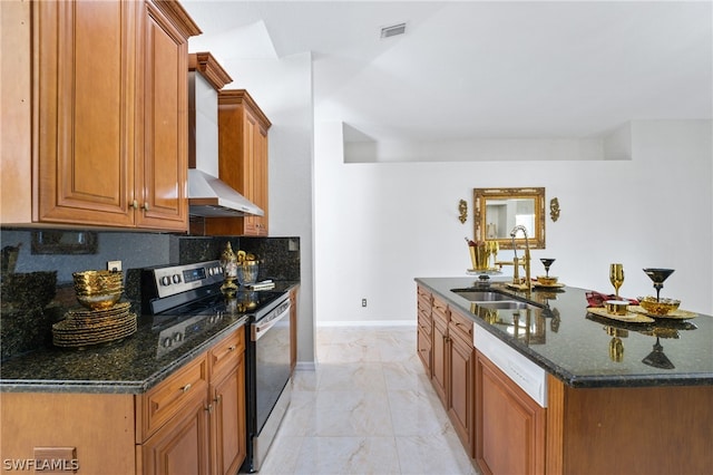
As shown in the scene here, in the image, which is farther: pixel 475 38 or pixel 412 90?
pixel 412 90

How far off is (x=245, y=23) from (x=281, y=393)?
2860 millimetres

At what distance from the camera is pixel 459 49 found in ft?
9.92

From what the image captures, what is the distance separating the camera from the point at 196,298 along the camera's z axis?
2096 mm

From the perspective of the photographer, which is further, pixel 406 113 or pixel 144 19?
pixel 406 113

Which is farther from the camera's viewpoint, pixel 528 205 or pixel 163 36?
pixel 528 205

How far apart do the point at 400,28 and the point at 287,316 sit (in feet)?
8.43

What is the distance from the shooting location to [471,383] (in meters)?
1.65

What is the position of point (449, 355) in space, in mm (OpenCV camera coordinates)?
(610, 771, 2074)

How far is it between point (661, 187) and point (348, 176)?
4.63m

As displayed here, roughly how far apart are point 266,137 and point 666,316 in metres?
3.13

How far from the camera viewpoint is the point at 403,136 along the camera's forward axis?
16.4 feet

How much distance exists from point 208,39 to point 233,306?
2368 millimetres

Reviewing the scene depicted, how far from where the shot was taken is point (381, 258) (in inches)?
184

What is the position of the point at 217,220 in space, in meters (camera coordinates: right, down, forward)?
(-1.10, -0.14, 2.51)

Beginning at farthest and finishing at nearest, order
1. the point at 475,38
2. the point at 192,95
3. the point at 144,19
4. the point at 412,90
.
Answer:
the point at 412,90 → the point at 475,38 → the point at 192,95 → the point at 144,19

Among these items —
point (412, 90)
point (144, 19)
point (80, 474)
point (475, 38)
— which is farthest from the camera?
point (412, 90)

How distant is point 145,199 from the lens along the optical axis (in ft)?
4.19

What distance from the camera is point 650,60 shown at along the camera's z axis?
131 inches

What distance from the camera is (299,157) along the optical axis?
3.14m

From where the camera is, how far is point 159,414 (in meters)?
0.97

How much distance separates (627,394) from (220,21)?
3294mm

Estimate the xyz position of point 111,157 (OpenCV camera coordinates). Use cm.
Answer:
(-87, -28, 112)
